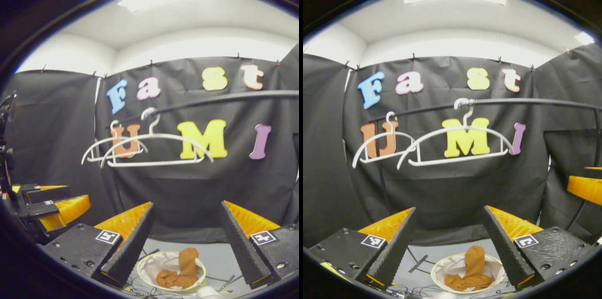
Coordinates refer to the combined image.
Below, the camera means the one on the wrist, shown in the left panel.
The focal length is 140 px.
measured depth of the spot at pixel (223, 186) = 79.6 centimeters
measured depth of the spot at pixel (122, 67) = 118.0 centimeters
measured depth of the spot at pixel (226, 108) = 76.9 centimeters
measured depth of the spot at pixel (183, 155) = 88.7 centimeters
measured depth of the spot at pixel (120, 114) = 112.0 centimeters
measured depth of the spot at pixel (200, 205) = 87.8 centimeters
